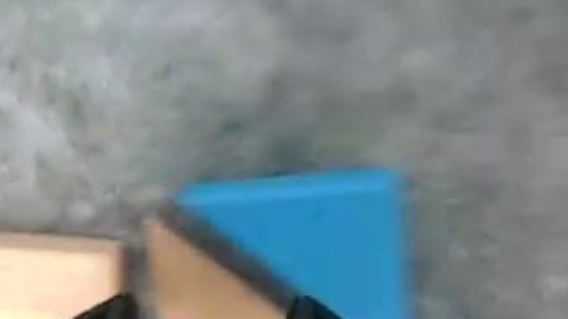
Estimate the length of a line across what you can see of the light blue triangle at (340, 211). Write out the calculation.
Actual size ≈ 2.3 cm
Opposite edges: (289, 285), (370, 169)
Apparent size = √((370 − 289)² + (285 − 169)²) = 141 px
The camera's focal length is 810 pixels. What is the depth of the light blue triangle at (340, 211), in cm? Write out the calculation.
Depth = focal length × actual size ÷ apparent size = 810 × 2.3 ÷ 141 = 13.2 cm
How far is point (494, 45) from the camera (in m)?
0.134
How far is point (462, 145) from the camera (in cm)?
13.6
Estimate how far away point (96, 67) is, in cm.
13.5
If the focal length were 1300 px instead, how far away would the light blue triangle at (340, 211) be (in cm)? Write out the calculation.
Depth = focal length × actual size ÷ apparent size = 1300 × 2.3 ÷ 141 = 21.2 cm
